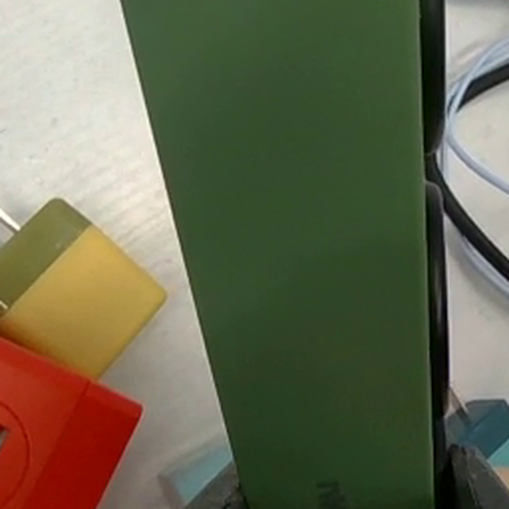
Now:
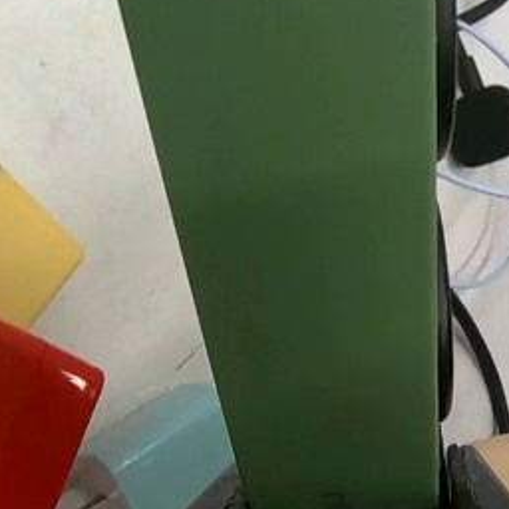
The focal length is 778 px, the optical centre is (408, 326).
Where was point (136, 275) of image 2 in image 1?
hidden
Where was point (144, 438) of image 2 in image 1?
[214, 464]
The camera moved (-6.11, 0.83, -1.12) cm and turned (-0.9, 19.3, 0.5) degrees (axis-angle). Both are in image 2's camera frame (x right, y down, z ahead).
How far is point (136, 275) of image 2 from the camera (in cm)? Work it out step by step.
In image 1: hidden, so can't triangulate
Estimated depth ≈ 25.1 cm
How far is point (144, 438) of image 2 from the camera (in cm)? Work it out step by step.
In image 1: (214, 464)
Lens distortion: small
Without the rotation = (214, 464) rotated by (0.9, -19.3, -0.5) degrees = (-100, 476)
Shift in x = -100 - 144 = -244 px
Pixels from centre = -100 - 408 = -508 px
Depth = (focal length · move right - pixels from centre · move ahead) / shift = (778 · (-6.11) - (-508) · (-1.12)) / (-244) = (-4753.58 - 568.96) / (-244) = -5322.54 / (-244) = 21.8 cm
